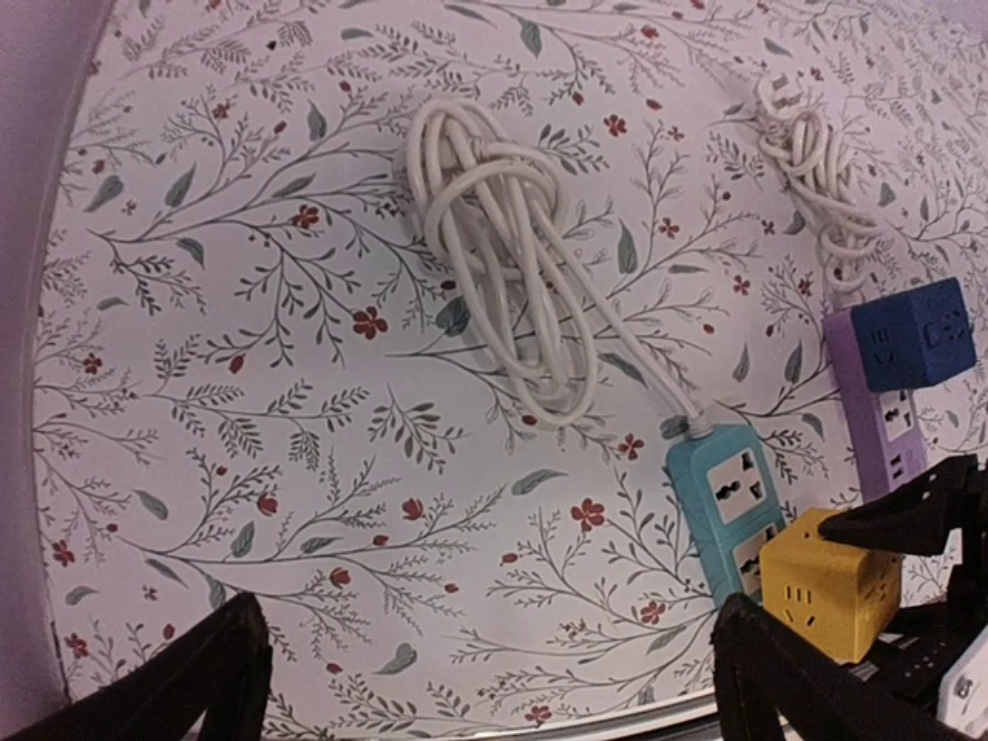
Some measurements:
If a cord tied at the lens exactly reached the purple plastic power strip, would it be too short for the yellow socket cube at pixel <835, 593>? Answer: No
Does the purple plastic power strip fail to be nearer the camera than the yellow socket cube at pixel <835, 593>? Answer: Yes
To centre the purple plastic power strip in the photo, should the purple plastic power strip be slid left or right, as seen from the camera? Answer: Left
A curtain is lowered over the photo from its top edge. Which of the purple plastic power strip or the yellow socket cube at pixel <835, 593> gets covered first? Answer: The purple plastic power strip
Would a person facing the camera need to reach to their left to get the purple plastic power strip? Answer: Yes
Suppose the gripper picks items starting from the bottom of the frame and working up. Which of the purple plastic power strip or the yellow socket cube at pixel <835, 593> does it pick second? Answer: The purple plastic power strip
